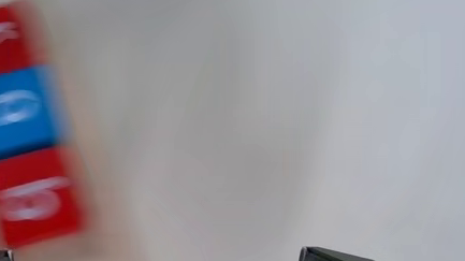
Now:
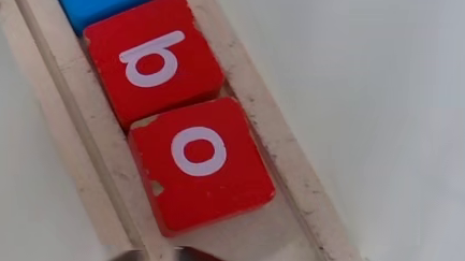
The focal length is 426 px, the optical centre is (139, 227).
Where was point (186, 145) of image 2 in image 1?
moved
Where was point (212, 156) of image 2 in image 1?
moved
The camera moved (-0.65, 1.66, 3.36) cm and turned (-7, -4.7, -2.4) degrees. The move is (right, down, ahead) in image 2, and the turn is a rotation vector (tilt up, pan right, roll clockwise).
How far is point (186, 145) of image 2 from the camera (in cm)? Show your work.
In image 1: it moved, so can't triangulate
Estimated depth: about 10.7 cm
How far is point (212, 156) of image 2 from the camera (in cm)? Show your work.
In image 1: it moved, so can't triangulate
Estimated depth: about 10.6 cm
